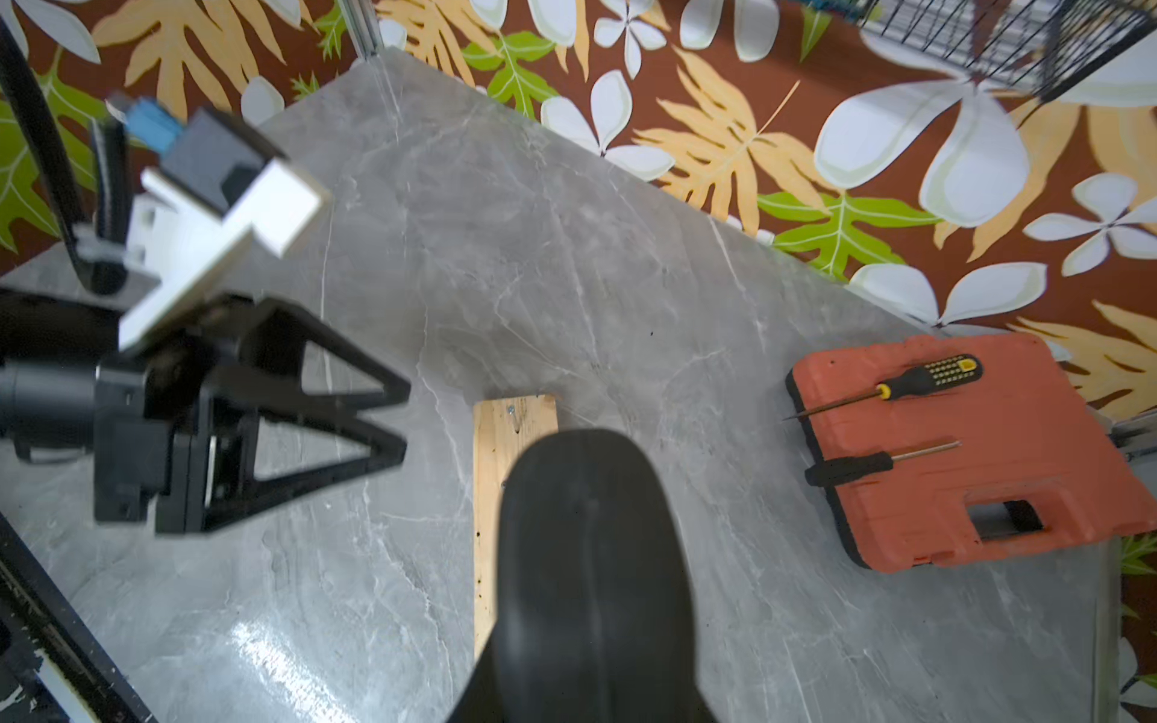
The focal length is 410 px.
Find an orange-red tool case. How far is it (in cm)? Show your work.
Position in the image: (1034, 458)
Endpoints: (955, 338), (990, 560)
Size in the image = √((990 − 955)² + (560 − 338)²) = 225 px
Physical size ≈ 19.8 cm
Depth = focal length × physical size ÷ size in the image = 410 × 19.8 ÷ 225 = 36.1 cm
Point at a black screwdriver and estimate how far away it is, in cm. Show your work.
Position in the image: (958, 370)
Endpoints: (798, 413), (980, 365)
Size in the image = √((980 − 798)² + (413 − 365)²) = 188 px
Physical size ≈ 17.2 cm
Depth = focal length × physical size ÷ size in the image = 410 × 17.2 ÷ 188 = 37.5 cm
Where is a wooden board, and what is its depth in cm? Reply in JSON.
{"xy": [516, 420], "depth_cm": 37.9}
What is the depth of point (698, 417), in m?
0.433
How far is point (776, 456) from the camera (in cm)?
41.8
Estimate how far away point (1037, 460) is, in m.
0.367
